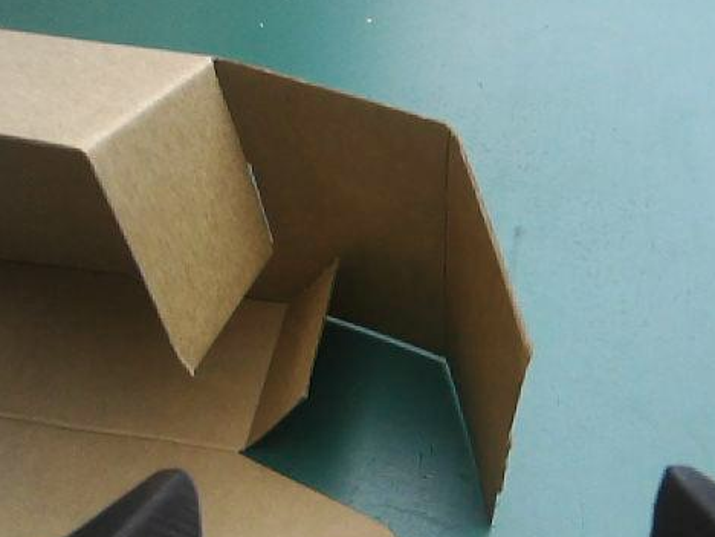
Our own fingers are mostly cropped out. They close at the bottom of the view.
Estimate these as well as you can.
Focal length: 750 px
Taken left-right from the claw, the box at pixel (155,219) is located 10.4 centimetres to the left.
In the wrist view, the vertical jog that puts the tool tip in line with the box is 0.5 centimetres up.
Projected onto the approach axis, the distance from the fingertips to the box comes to 19.3 centimetres.
